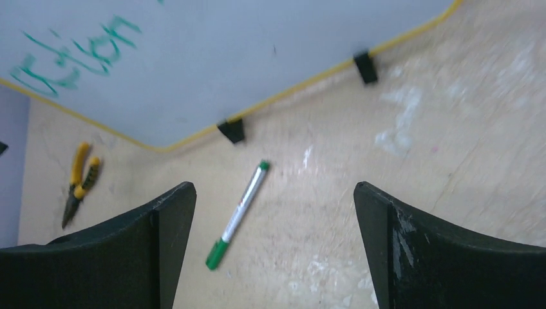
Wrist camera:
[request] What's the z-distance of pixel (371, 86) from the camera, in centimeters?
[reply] 25.2 cm
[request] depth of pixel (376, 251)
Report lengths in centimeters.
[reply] 11.3 cm
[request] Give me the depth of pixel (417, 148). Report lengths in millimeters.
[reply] 230 mm
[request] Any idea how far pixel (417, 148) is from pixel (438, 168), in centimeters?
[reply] 2.3 cm
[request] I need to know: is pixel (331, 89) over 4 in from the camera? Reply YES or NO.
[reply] YES
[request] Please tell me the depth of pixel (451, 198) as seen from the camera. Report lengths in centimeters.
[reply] 21.6 cm
